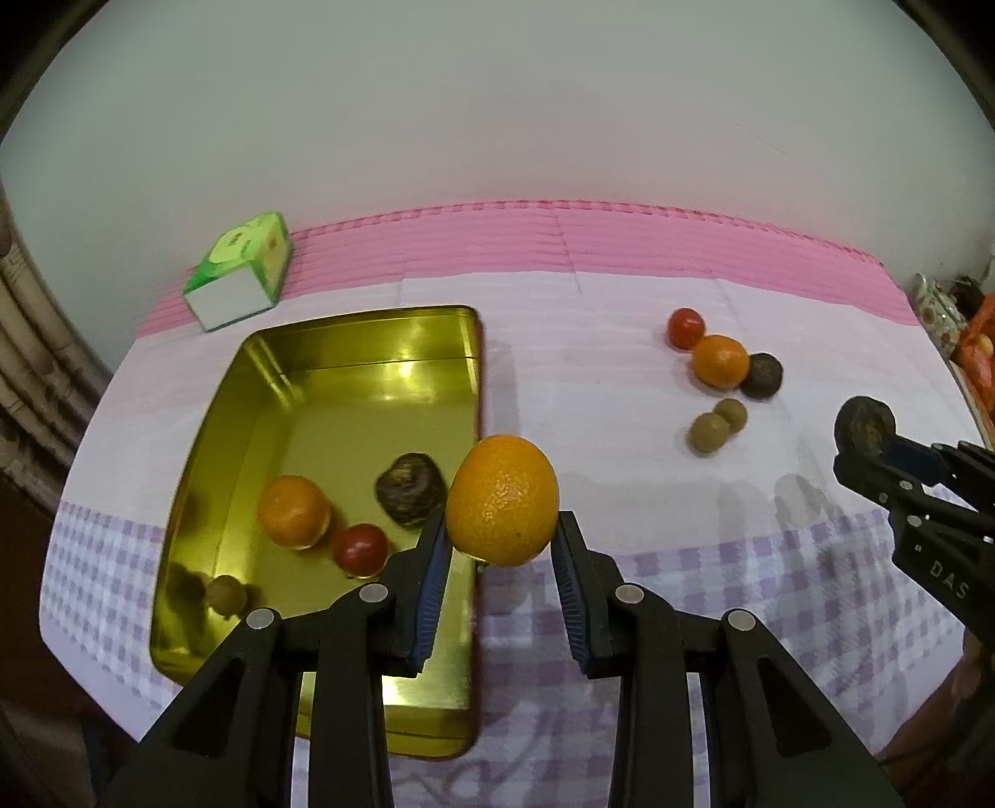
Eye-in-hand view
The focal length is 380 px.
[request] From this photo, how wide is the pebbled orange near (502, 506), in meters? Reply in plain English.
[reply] The pebbled orange near (502, 506) is approximately 0.031 meters in width.
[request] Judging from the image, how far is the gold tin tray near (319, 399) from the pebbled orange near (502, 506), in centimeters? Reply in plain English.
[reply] The real-world distance between the gold tin tray near (319, 399) and the pebbled orange near (502, 506) is approximately 20.3 centimeters.
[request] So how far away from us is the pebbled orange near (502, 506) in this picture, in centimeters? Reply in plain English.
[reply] From the viewpoint of this photo, the pebbled orange near (502, 506) is 9.9 centimeters away.
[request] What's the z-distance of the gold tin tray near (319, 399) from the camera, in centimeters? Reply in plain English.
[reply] From the viewpoint of this photo, the gold tin tray near (319, 399) is 25.1 centimeters away.
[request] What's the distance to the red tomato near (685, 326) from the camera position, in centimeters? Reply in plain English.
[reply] The distance from the camera to the red tomato near (685, 326) is 24.9 centimeters.
